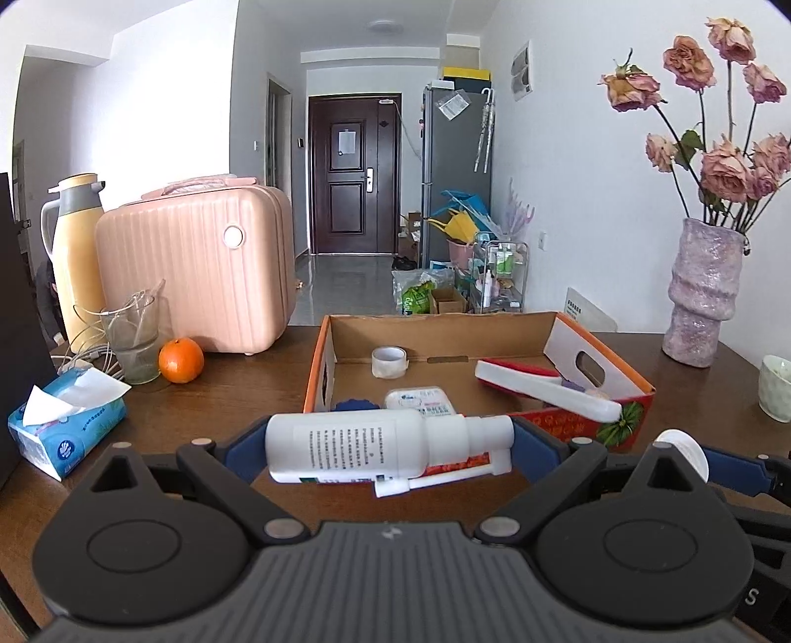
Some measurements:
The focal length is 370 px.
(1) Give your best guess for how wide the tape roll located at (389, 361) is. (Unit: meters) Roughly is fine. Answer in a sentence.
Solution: The real width of the tape roll located at (389, 361) is roughly 0.05 meters.
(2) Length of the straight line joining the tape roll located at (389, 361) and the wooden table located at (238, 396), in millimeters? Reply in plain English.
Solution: Straight-line distance, the tape roll located at (389, 361) to the wooden table located at (238, 396): 192 millimeters.
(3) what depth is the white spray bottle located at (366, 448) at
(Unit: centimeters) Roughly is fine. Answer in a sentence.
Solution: Along the camera's viewing axis, the white spray bottle located at (366, 448) is 12 centimeters out.
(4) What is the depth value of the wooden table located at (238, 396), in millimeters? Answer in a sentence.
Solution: The distance from the camera to the wooden table located at (238, 396) is 416 millimeters.
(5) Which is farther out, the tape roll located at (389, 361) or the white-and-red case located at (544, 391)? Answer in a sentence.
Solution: Between the tape roll located at (389, 361) and the white-and-red case located at (544, 391), the greater distance from the camera belongs to the tape roll.
